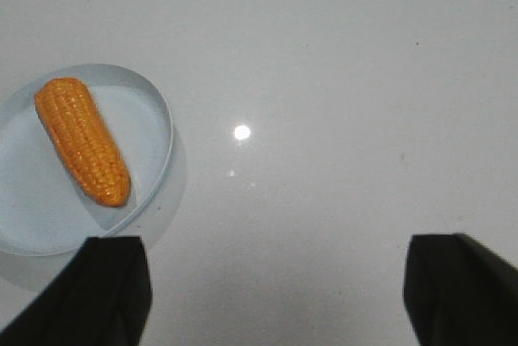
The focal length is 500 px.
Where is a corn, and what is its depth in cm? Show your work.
Pixel: (68, 110)
Edges: (60, 156), (109, 131)
Span in the image = √((109 − 60)² + (156 − 131)²) = 55 px
Physical span ≈ 4.2 cm
Distance = focal length × physical span / span in the image = 500 × 4.2 / 55 = 38.2 cm
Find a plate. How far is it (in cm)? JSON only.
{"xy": [22, 202], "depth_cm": 41.8}
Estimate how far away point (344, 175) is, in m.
0.394
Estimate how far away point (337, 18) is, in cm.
47.7
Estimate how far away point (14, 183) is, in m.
0.429
